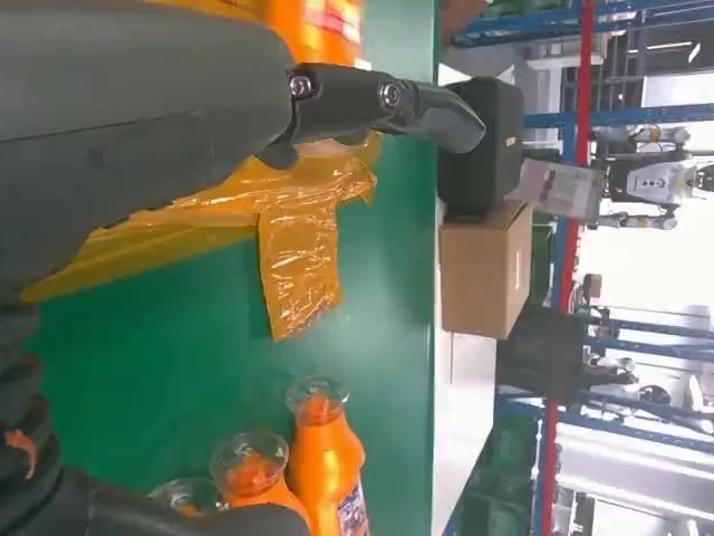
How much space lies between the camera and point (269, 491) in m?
0.39

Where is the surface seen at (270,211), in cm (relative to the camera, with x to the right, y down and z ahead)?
(-7.5, -4.9, 42.0)

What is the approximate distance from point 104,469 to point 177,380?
2.83 inches

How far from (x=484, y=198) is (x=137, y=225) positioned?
59.7 cm

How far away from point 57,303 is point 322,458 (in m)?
0.28

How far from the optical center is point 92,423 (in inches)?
11.54

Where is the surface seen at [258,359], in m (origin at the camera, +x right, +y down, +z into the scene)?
(-0.088, 0.082, 0.430)

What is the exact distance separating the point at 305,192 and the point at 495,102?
0.44 m

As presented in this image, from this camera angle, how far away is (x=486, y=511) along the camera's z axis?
2.51 m

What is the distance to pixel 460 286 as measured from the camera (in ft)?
2.74

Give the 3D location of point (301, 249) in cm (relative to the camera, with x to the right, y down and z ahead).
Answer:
(-5.2, -1.8, 45.9)

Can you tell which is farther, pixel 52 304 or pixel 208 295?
pixel 208 295

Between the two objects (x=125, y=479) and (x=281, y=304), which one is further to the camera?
(x=281, y=304)

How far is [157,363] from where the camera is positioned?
333 millimetres

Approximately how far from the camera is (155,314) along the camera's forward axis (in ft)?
1.08

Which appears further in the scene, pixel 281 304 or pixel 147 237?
pixel 281 304

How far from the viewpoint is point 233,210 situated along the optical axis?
384 mm

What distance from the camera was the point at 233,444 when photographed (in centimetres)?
40.1

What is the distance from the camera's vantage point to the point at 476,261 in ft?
2.66

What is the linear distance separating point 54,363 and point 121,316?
4.7 centimetres

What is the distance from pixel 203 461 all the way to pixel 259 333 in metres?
0.11
